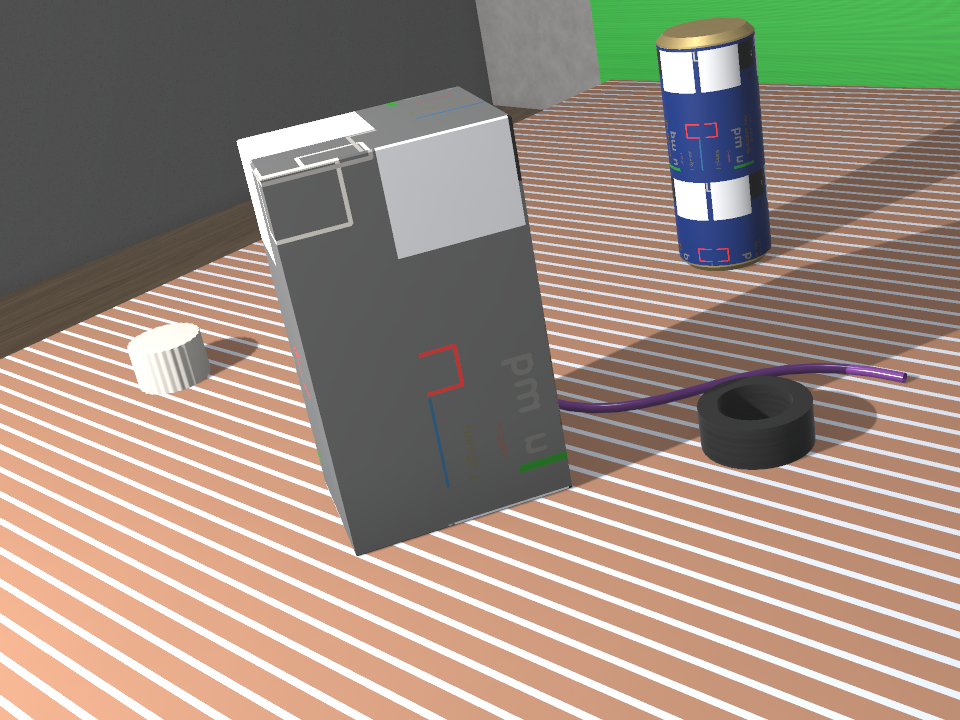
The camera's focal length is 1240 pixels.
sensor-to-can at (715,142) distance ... 676 millimeters
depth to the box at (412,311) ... 475 millimeters
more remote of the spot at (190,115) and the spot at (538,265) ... The spot at (190,115)
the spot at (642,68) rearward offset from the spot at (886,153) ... 303 millimeters
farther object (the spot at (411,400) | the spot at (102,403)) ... The spot at (102,403)
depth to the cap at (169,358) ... 683 millimeters
